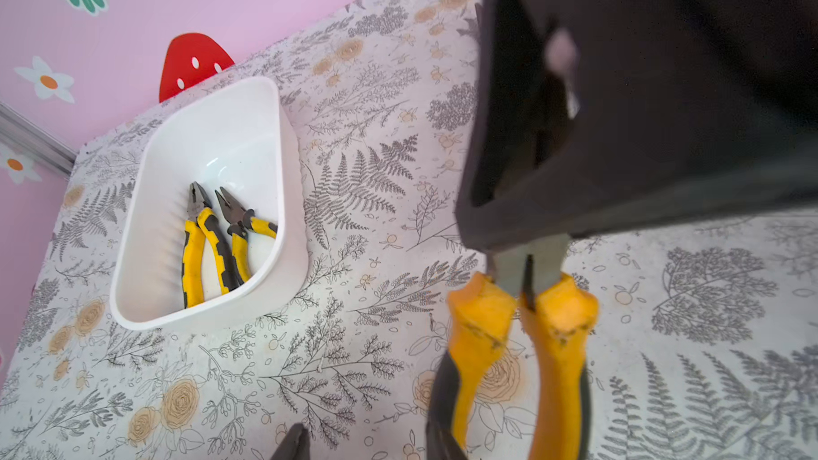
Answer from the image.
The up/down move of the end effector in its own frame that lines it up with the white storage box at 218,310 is 1.5 inches down.
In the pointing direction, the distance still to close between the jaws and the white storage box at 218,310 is 4.7 inches.
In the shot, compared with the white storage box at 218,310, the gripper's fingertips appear lower.
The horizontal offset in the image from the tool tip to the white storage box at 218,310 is 4.5 inches left.
